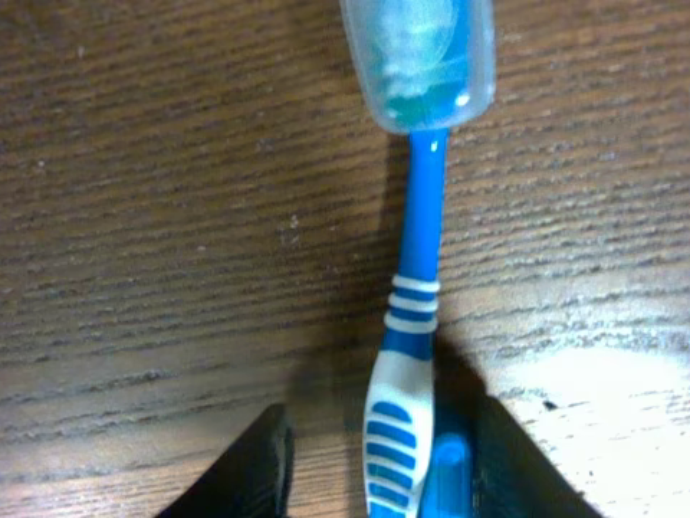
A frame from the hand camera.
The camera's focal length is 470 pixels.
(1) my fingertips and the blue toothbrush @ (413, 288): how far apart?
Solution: Roughly 1.3 in
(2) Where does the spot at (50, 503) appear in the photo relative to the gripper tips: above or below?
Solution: Below
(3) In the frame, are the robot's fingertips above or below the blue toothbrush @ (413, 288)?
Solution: Below
